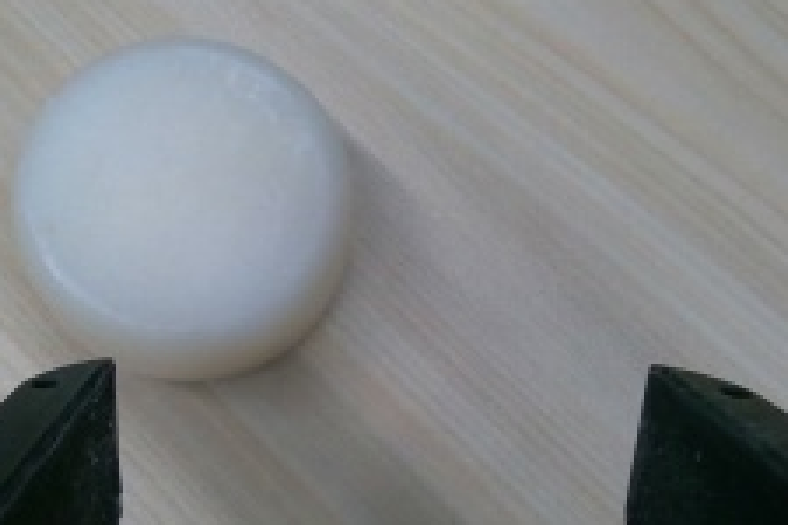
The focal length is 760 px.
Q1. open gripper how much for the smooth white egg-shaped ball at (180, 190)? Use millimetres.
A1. 61 millimetres

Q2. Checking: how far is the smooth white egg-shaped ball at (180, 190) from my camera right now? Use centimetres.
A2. 14 centimetres

